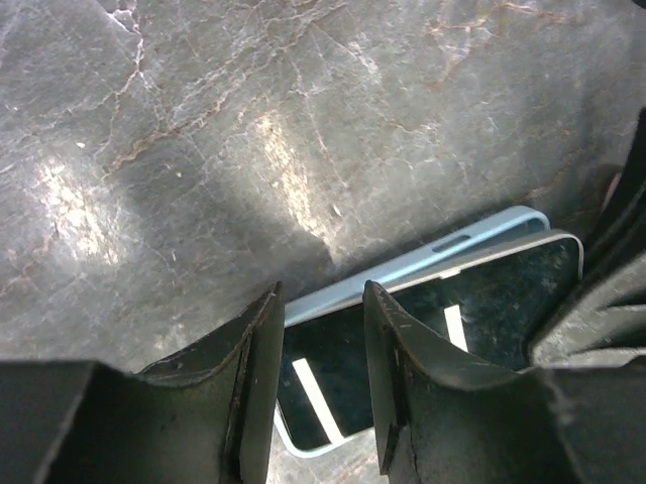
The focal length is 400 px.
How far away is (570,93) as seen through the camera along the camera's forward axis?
0.190 meters

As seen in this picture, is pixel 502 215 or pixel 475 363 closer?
pixel 475 363

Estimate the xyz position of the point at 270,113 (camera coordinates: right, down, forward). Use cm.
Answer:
(-2.1, -4.6, 13.8)

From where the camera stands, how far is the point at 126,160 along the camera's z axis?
12.5 centimetres

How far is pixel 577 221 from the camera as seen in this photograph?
0.721 feet

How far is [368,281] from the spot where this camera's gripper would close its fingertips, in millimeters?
18

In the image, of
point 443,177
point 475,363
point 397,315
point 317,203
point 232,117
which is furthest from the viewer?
point 443,177

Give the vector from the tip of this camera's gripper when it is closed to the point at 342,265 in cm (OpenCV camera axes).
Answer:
(0.8, -0.9, 1.9)

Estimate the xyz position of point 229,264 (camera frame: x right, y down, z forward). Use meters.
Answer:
(-0.037, 0.008, 0.149)

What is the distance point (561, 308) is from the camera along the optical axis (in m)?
0.179

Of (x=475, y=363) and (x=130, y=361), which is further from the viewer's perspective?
(x=130, y=361)

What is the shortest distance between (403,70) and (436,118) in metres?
0.025

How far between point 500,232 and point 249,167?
112 millimetres

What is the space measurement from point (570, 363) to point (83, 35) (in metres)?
0.234

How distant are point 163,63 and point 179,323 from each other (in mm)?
90

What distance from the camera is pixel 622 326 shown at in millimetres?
179

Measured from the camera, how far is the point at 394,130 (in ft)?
0.522

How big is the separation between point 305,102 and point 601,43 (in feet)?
0.505

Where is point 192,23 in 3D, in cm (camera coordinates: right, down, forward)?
(-4.2, -6.8, 12.1)

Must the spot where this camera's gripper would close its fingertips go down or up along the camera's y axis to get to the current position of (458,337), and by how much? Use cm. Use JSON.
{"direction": "down", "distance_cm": 2.3}

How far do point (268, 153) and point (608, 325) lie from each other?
168 mm

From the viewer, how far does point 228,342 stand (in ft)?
0.297

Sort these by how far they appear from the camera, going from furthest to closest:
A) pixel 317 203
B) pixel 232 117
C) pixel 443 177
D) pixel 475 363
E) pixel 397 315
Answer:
pixel 443 177 → pixel 317 203 → pixel 232 117 → pixel 397 315 → pixel 475 363

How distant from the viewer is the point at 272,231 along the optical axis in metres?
0.151

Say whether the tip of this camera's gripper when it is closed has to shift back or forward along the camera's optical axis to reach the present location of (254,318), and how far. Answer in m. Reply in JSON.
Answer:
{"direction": "back", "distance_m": 0.042}

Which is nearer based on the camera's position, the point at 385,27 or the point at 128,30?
the point at 128,30

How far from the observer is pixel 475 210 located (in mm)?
188
